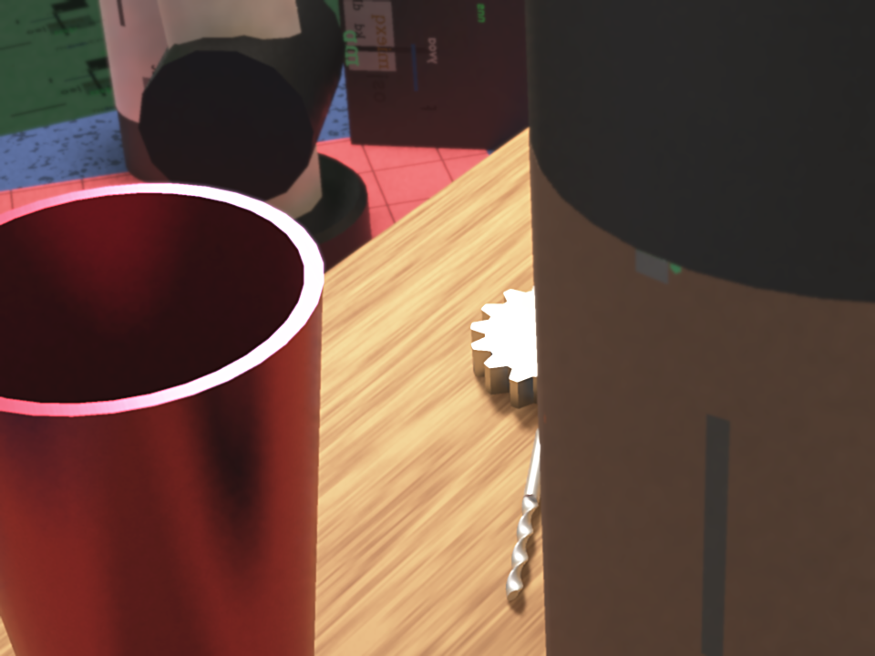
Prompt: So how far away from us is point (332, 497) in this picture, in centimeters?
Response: 45.2 cm.

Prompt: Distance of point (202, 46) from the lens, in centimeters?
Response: 100.1 cm.

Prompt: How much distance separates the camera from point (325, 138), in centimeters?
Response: 122.2 cm.

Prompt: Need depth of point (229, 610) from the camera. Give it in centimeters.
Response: 34.4 cm.

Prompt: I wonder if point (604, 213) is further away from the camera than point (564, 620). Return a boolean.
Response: False

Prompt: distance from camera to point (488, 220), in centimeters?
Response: 54.9 cm.

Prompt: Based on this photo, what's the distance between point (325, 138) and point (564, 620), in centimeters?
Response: 95.0 cm.

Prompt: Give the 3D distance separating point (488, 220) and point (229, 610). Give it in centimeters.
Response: 22.4 cm.

